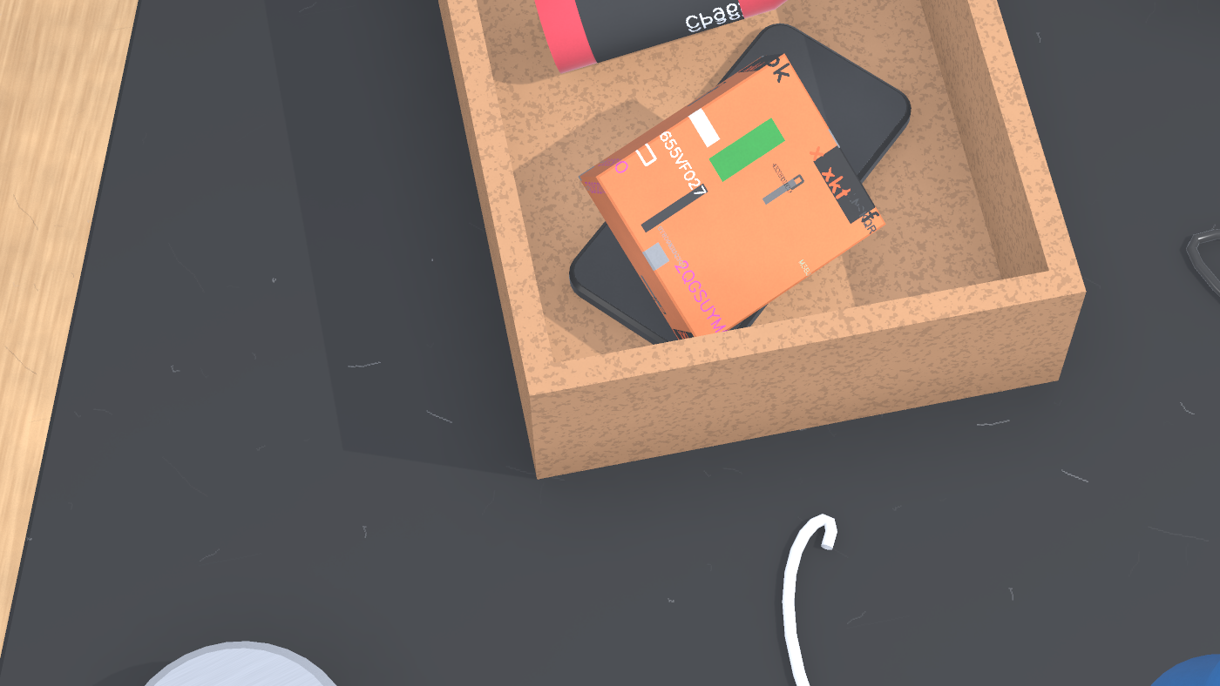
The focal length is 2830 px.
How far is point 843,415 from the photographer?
1.057 m

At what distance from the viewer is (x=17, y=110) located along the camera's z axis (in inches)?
82.20

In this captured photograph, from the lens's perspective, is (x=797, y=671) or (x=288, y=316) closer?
(x=797, y=671)

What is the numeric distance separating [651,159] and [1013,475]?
17.9 cm

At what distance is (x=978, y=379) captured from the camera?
105.1 centimetres

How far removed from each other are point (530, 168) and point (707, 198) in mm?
100

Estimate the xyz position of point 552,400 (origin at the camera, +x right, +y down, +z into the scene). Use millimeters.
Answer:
(-20, 20, 992)

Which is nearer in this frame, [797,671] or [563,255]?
[797,671]

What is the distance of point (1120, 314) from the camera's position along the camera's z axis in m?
1.079

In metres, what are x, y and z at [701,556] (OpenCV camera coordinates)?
(0.034, 0.078, 1.039)

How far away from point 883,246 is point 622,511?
5.81 inches

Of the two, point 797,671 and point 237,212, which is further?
point 237,212

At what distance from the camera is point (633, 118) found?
3.660 ft

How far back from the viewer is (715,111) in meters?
1.032

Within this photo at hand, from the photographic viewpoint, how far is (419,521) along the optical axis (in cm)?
104.6

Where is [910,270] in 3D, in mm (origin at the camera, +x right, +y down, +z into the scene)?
(115, -28, 1085)

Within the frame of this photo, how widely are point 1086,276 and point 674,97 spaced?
0.576ft

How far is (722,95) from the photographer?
3.389 feet

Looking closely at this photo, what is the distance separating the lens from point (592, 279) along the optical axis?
1.076 meters

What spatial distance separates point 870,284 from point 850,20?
0.118m

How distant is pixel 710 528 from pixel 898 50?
21.8 centimetres
